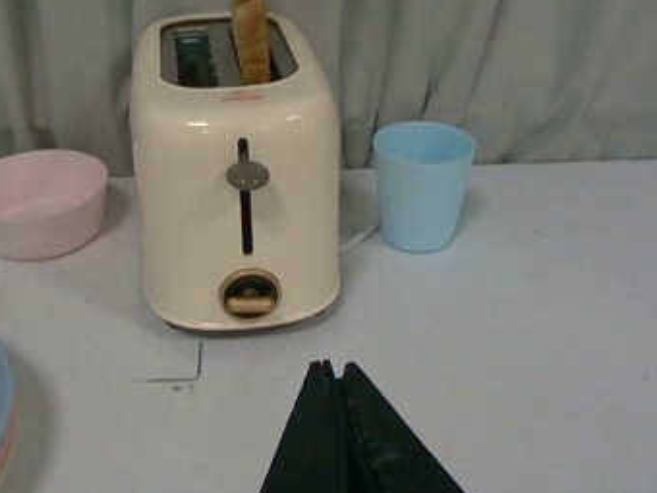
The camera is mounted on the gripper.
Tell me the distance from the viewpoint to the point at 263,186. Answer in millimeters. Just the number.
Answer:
427
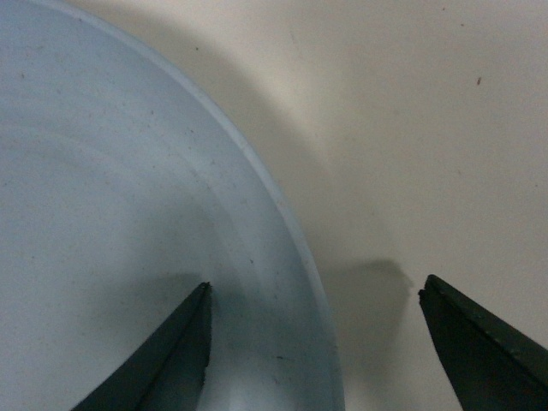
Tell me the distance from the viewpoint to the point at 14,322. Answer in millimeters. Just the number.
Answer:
103
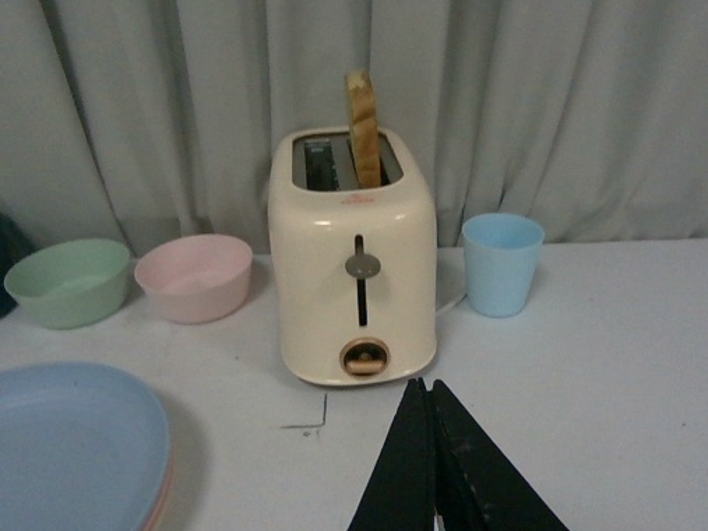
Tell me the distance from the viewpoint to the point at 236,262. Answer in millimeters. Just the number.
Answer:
603
